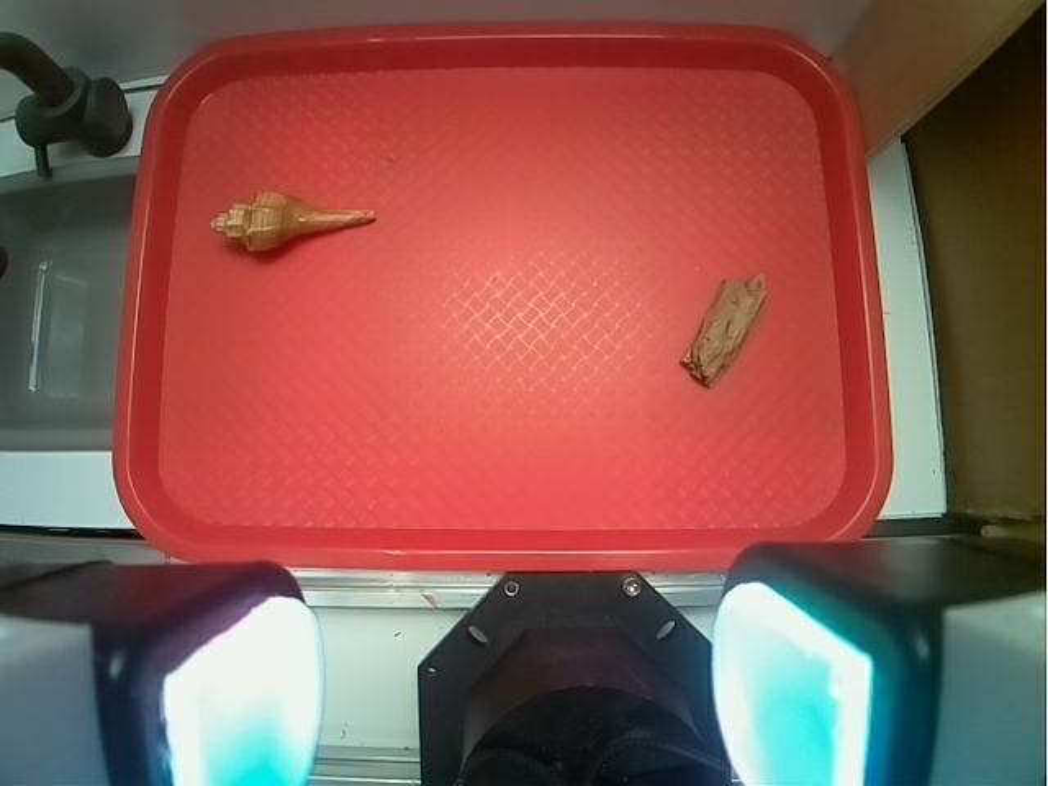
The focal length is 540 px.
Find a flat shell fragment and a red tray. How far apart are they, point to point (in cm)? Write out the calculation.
Flat shell fragment: pixel (724, 328), depth ~ 28.7 cm
Red tray: pixel (492, 551), depth ~ 27.6 cm
Gap in the image plane ~ 17.0 cm
Depth gap = 28.7 - 27.6 = 1.1 cm
Distance = sqrt(gap in the image plane**2 + depth gap**2) = sqrt(17.0**2 + 1.1**2) = 17.0 cm
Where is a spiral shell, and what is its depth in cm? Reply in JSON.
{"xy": [282, 220], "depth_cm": 29.0}
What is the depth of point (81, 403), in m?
0.313
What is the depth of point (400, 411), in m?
0.295
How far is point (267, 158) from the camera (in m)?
0.314
